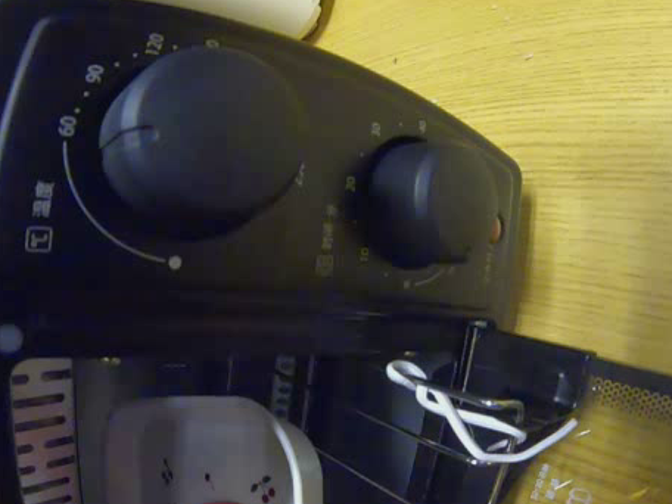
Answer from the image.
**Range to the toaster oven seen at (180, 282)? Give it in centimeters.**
Roughly 8.5 cm from the viewpoint.

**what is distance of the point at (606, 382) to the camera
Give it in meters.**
0.155 m from the camera.

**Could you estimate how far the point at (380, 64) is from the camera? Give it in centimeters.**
Estimated at 28.1 cm.

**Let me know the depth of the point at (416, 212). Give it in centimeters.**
The depth is 11.4 cm.

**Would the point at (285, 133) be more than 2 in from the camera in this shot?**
Yes

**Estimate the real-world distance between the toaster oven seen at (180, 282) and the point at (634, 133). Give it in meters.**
Roughly 0.174 m.

